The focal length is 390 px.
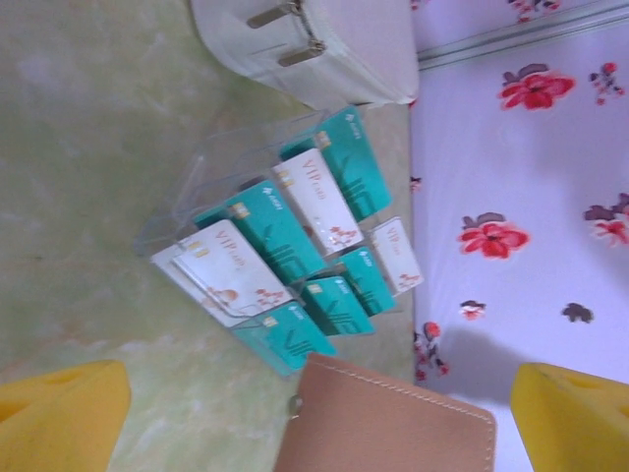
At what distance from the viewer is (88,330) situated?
0.659 feet

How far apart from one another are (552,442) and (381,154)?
559mm

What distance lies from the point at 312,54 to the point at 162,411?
254mm

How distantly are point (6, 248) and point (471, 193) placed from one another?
2.363ft

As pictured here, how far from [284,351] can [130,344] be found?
0.13 meters

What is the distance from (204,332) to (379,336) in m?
0.35

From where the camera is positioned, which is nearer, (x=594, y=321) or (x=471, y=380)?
(x=594, y=321)

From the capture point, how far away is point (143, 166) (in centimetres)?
23.4

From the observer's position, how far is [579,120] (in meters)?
0.65

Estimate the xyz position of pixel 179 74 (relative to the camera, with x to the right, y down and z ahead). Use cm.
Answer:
(-9.2, -11.0, 26.1)

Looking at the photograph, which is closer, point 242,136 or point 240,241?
point 240,241

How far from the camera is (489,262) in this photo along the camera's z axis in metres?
0.71

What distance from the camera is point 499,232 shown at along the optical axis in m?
0.71

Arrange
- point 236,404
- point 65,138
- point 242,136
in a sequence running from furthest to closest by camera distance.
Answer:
1. point 236,404
2. point 242,136
3. point 65,138

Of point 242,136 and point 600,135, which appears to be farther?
point 600,135

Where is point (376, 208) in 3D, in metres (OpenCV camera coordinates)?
(0.046, -0.020, 0.287)

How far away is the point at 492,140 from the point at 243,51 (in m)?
0.59

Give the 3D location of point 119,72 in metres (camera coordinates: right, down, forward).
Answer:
(-0.114, -0.095, 0.223)

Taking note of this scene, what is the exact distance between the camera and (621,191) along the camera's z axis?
61.9 cm

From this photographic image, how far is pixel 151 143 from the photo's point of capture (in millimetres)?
240

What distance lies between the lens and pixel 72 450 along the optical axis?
7.5 cm

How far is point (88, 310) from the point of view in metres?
0.20

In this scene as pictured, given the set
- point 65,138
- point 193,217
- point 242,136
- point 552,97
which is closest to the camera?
point 65,138
